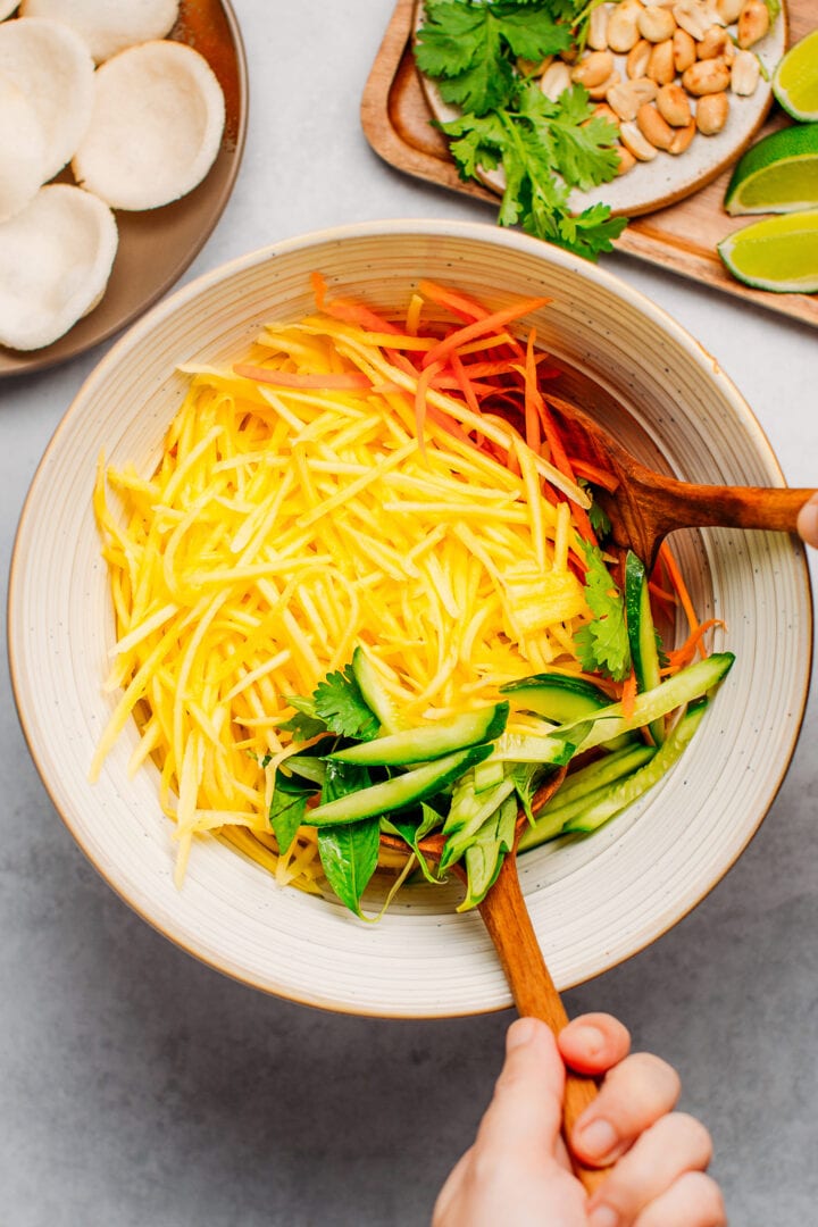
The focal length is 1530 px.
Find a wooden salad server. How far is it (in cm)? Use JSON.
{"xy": [527, 962], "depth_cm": 54.7}
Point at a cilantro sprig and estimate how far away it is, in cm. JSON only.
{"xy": [604, 623], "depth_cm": 56.0}
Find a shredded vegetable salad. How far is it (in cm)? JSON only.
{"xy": [385, 603], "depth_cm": 57.7}
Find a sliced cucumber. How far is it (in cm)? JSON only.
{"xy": [614, 793], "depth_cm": 58.5}
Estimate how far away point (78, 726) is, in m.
0.573
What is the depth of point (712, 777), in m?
0.565
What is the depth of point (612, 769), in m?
0.587
